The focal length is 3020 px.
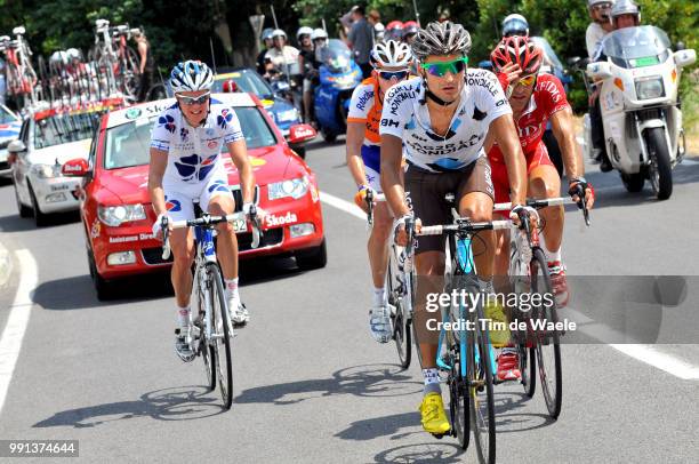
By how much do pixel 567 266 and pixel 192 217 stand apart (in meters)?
5.46

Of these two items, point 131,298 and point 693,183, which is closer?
point 131,298

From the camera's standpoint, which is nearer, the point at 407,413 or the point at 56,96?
the point at 407,413

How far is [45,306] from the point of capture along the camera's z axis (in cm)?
2691

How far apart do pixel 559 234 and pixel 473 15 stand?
41.4 m

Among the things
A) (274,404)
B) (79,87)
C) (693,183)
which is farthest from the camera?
(79,87)

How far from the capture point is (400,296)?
1845cm

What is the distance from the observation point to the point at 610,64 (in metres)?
30.0

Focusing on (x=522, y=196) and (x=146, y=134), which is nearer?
(x=522, y=196)

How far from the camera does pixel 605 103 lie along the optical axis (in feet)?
99.7

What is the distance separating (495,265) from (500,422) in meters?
1.69

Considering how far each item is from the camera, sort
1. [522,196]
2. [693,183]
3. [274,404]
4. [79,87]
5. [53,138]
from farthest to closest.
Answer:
[79,87], [53,138], [693,183], [274,404], [522,196]

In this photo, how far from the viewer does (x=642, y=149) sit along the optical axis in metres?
29.2

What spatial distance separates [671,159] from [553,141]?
6.75 meters

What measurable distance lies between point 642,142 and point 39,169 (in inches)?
517

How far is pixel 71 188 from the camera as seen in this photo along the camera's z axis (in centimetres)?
4022

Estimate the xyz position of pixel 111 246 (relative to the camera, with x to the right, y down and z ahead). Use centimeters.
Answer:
(-207, 12, 2617)

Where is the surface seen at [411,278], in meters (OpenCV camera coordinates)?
(0.31, 0.23, 15.12)

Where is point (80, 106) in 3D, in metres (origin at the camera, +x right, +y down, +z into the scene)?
(-3.81, -1.77, 42.75)

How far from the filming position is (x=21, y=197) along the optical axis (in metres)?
43.7

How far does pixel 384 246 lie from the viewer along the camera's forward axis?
18891 mm

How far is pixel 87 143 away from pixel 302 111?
56.8 ft

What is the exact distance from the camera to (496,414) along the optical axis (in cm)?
1532
